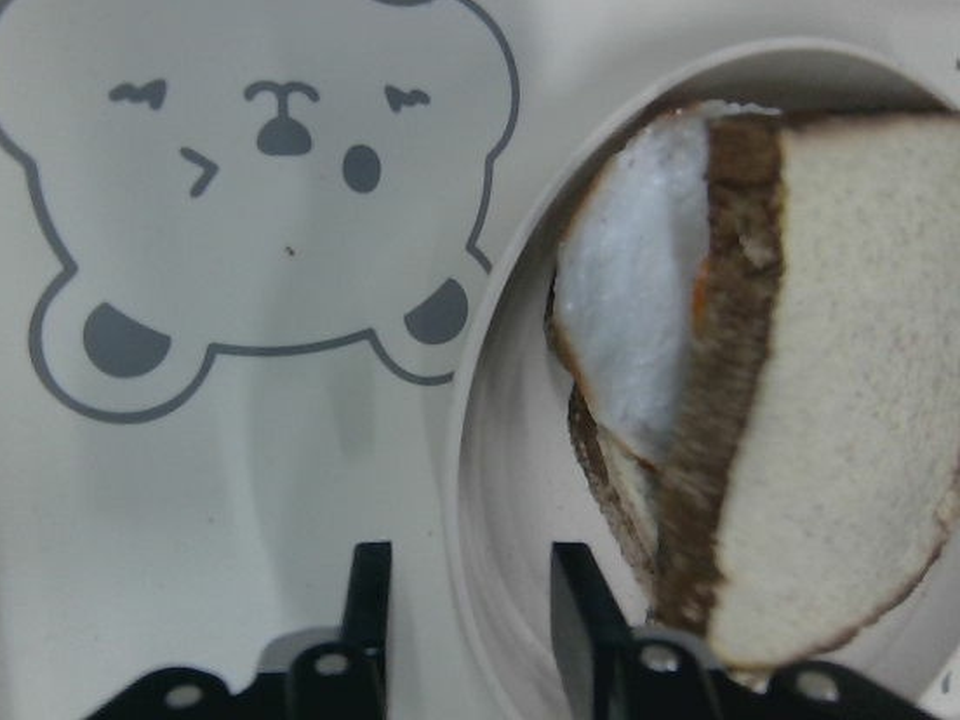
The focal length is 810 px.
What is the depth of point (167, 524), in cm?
17.6
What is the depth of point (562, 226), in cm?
20.3
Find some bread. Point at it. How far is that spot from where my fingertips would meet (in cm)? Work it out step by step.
Where the fingertips would meet: pixel (470, 595), depth: about 16.0 cm
Bread: pixel (799, 489), depth: about 18.3 cm
Forward = object depth - fingertip depth = 18.3 - 16.0 = 2.3 cm
Right of the fingertips: about 7.6 cm
Down from the fingertips: about -1.6 cm
Straight-line distance = sqrt(forward^2 + right^2 + down^2) = sqrt(2.3^2 + 7.6^2 + (-1.6)^2) = 8.1 cm
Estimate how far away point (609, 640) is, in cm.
12.1
